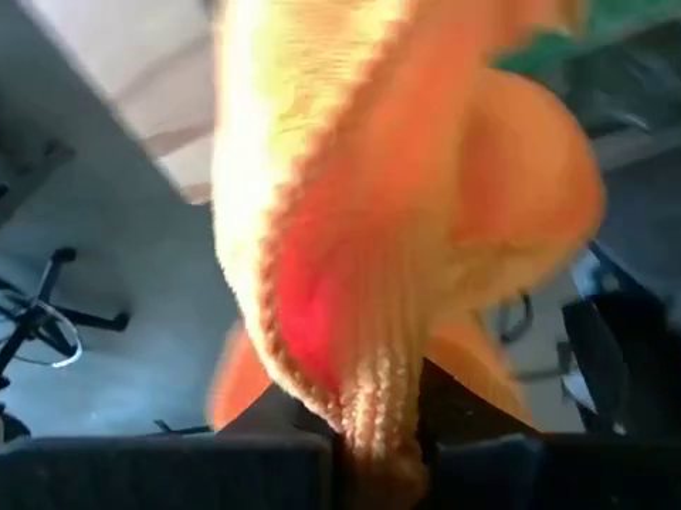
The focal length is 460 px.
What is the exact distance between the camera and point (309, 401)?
0.065 m

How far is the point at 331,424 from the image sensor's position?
0.201 ft

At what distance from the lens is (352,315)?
7.4cm

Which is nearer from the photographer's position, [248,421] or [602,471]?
[602,471]

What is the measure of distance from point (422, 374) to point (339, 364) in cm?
1.4

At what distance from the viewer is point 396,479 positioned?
0.200ft

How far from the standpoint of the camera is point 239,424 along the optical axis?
0.059m

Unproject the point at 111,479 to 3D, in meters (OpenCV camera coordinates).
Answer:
(-0.018, 0.018, 0.034)

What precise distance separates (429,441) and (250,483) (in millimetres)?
31

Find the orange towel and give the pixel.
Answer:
(379,404)

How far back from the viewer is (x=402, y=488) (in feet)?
0.200

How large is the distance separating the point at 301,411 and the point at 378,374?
14mm

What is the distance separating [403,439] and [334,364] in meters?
0.016

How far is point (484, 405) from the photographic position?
0.067 meters

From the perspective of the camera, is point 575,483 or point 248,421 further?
point 248,421

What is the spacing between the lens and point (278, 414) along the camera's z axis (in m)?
0.063

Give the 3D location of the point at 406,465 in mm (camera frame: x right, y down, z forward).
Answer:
(9, 28, 61)

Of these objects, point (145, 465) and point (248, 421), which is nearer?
point (145, 465)
